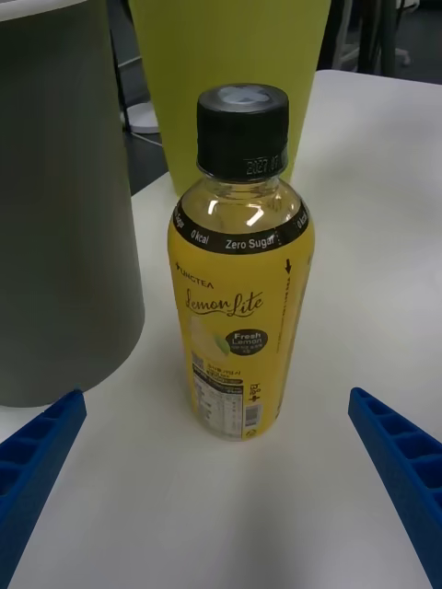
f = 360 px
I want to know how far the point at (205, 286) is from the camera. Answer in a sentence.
It's about 14.0cm away.
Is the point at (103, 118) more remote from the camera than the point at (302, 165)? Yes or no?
No
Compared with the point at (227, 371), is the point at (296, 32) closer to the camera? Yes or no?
No
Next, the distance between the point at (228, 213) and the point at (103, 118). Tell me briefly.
Roughly 9.9cm in a straight line.
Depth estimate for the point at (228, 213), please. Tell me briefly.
About 12.9cm.
